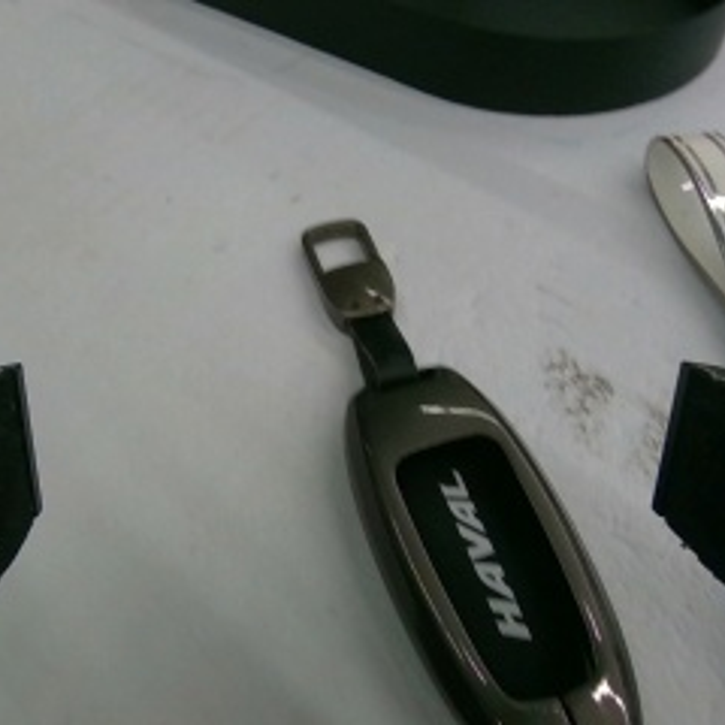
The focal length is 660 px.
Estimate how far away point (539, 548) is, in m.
0.134
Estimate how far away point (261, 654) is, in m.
0.139
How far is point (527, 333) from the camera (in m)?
0.184
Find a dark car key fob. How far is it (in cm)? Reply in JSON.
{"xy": [499, 596], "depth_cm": 12.8}
